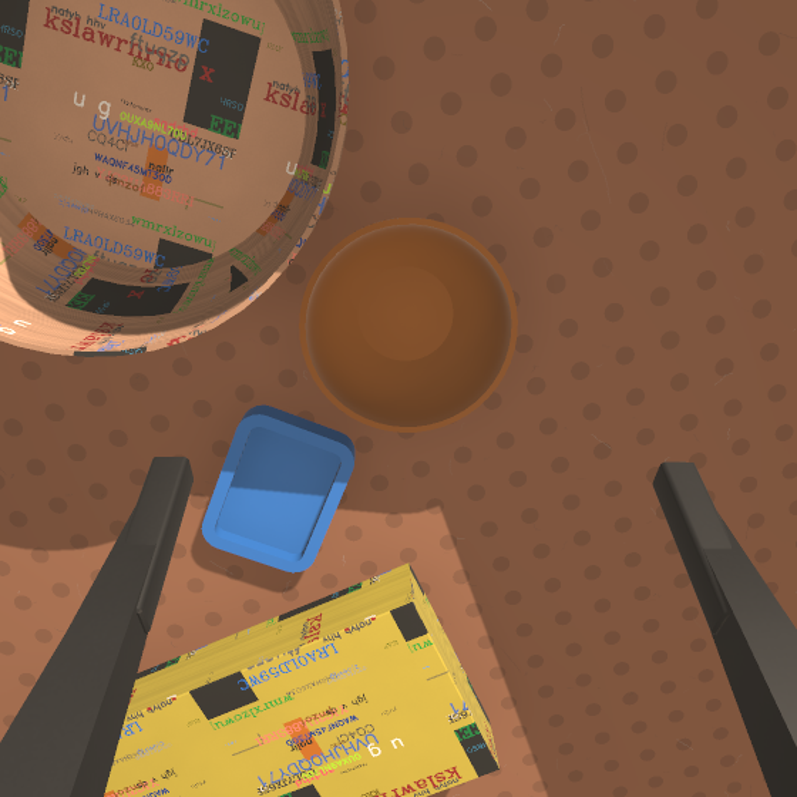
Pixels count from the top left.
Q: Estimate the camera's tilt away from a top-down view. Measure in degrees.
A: 18°.
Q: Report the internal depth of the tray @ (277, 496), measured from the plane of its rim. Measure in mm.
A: 8mm.
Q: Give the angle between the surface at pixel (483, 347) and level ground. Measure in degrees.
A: 56°.
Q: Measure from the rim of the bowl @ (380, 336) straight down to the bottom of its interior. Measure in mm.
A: 36mm.
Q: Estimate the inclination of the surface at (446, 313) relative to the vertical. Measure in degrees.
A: 88°.
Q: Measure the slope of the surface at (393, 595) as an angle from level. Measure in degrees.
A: 90°.
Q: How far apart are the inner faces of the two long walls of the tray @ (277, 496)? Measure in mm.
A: 49mm.
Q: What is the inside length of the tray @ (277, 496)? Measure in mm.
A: 68mm.
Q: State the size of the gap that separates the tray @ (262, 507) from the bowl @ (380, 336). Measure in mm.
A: 28mm.
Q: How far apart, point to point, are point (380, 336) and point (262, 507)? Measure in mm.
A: 113mm.
